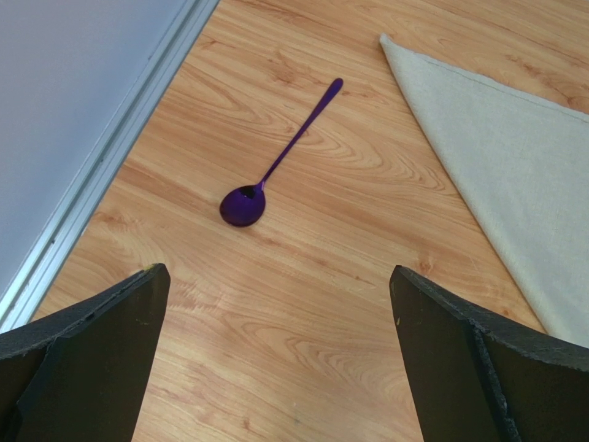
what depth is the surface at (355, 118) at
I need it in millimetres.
about 440 millimetres
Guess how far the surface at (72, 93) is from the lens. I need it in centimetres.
about 37.0 centimetres
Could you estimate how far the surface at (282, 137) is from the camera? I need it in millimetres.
about 425 millimetres
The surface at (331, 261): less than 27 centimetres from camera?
no
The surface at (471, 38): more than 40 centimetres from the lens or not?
yes
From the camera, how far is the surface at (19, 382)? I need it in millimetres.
about 63 millimetres
